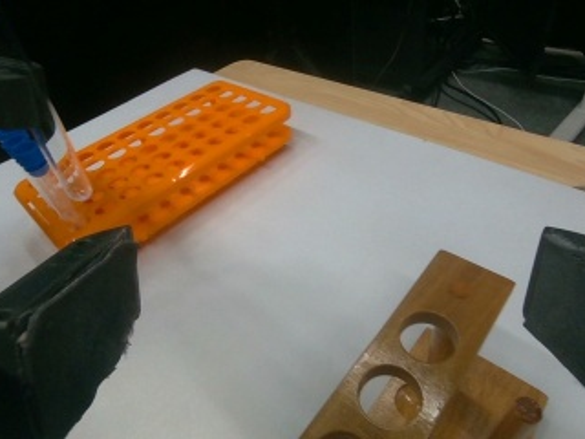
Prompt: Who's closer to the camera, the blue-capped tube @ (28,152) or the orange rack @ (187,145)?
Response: the blue-capped tube

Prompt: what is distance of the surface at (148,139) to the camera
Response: 380 millimetres

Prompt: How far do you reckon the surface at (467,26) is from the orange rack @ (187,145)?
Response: 1817 millimetres

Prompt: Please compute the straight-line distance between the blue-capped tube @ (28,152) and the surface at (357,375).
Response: 234 millimetres

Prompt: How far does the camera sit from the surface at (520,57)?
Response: 1534 millimetres

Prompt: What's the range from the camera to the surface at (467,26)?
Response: 1757 millimetres

